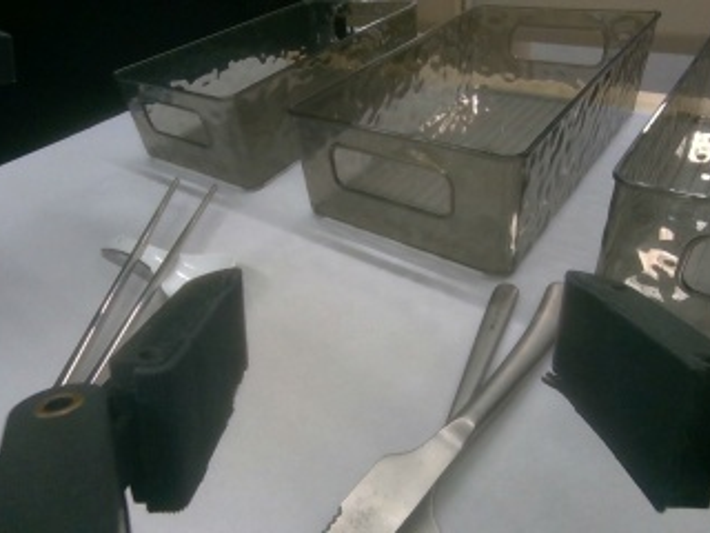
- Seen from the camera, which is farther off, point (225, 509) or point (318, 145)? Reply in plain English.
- Comparing point (318, 145) and point (225, 509), the more distant object is point (318, 145).
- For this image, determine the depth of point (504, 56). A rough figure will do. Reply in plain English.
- Relative to the camera, point (504, 56) sits at a depth of 46cm.
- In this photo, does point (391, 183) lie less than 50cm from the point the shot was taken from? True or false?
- true
